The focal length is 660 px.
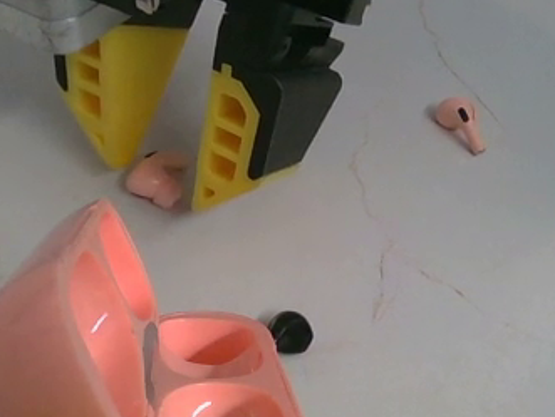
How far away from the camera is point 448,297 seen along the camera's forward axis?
0.28 meters

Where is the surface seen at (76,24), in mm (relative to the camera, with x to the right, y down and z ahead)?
(-47, -43, 156)

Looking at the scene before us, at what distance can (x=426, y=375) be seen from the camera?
251mm

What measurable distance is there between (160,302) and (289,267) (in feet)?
0.18

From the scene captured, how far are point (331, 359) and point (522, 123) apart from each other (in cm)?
20.1

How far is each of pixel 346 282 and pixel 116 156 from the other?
0.343ft

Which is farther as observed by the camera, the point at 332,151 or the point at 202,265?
the point at 332,151

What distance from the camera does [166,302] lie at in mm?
239

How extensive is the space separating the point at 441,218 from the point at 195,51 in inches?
5.82

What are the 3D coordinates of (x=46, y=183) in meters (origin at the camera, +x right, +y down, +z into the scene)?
(-0.093, -0.010, 0.260)

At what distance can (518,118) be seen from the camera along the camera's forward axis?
0.38 metres

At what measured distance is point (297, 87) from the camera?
0.702 feet

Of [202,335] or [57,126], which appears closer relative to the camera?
[202,335]

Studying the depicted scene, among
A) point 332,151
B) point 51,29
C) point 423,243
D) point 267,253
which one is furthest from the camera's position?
point 332,151

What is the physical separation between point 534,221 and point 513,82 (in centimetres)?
10.9

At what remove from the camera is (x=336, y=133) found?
32.9cm

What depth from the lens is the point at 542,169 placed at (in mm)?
356

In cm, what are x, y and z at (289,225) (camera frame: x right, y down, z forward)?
(0.5, 0.7, 28.2)

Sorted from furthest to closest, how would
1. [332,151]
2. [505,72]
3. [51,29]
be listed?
[505,72], [332,151], [51,29]

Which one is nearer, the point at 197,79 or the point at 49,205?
the point at 49,205

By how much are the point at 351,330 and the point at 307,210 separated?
60 millimetres

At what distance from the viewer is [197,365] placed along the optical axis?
0.09 metres

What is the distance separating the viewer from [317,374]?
238mm
